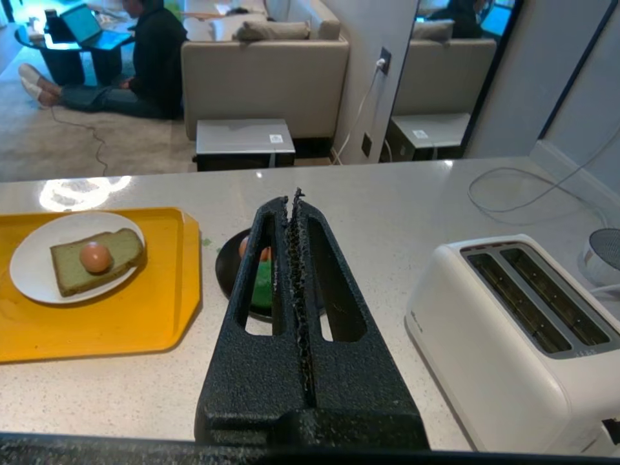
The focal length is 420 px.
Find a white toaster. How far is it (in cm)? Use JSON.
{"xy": [524, 336], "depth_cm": 38.7}
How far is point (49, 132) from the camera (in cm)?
266.0
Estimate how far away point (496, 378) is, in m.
0.407
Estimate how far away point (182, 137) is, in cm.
265.3
